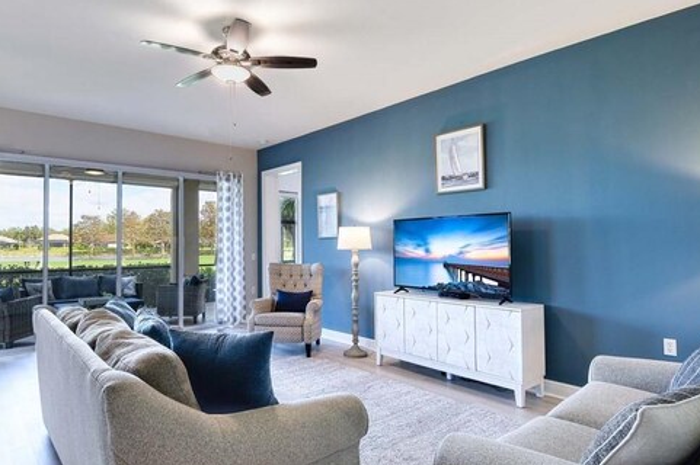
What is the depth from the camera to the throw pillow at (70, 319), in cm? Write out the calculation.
Opposite edges: (85, 308), (71, 330)
Real span across the view ≈ 15.8 cm
Apparent span = sqrt((85 - 71)^2 + (330 - 308)^2) = 26 px
Focal length ≈ 420 px
Depth = focal length * real span / apparent span = 420 * 15.8 / 26 = 255.2 cm
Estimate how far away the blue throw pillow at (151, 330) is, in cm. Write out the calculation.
Opposite edges: (134, 321), (172, 341)
Real span across the view ≈ 19.0 cm
Apparent span = sqrt((172 - 134)^2 + (341 - 321)^2) = 43 px
Depth = focal length * real span / apparent span = 420 * 19.0 / 43 = 185.6 cm
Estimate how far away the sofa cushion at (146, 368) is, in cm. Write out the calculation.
Opposite edges: (94, 346), (197, 402)
Real span across the view ≈ 40.7 cm
Apparent span = sqrt((197 - 94)^2 + (402 - 346)^2) = 117 px
Depth = focal length * real span / apparent span = 420 * 40.7 / 117 = 146.1 cm
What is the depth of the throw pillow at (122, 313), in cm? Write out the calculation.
Opposite edges: (105, 303), (135, 326)
Real span across the view ≈ 21.9 cm
Apparent span = sqrt((135 - 105)^2 + (326 - 303)^2) = 38 px
Depth = focal length * real span / apparent span = 420 * 21.9 / 38 = 242.1 cm
